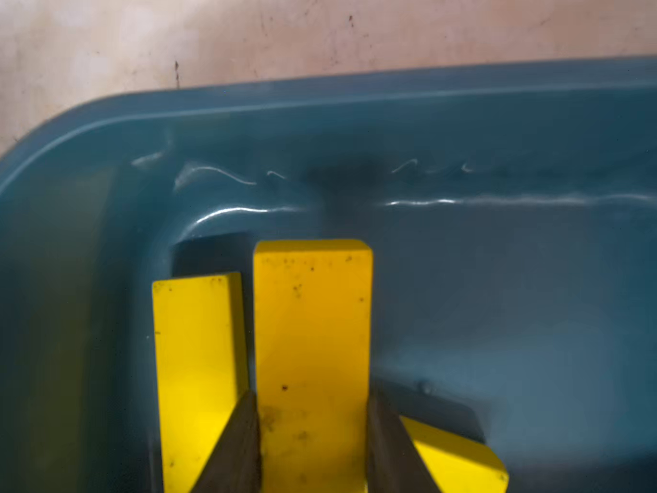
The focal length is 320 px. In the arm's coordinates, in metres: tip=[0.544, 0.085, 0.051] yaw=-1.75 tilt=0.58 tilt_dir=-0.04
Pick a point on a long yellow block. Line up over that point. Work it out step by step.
Long yellow block: at (313, 318)
Going straight down, the gripper lands at: (311, 418)
Offset right in the picture: about 0.002 m
Offset up in the picture: about 0.029 m
Picture right, in the arm's axes = (cos(yaw), sin(yaw)) = (cos(-1.75), sin(-1.75)) = (-0.178, -0.984)
Picture up, in the arm's axes = (-sin(yaw), cos(yaw)) = (0.984, -0.178)
Move = offset right * picture right + offset up * picture up = 0.002 * (-0.178, -0.984) + 0.029 * (0.984, -0.178) = (0.028, -0.007) m
New position = tip + move = (0.544, 0.085) + (0.028, -0.007) = (0.572, 0.078) m
Distance to move = sqrt(0.028^2 + (-0.007)^2) = 0.029 m
Lined up already (within 0.02 m)? 0.029 >= 0.02, so no
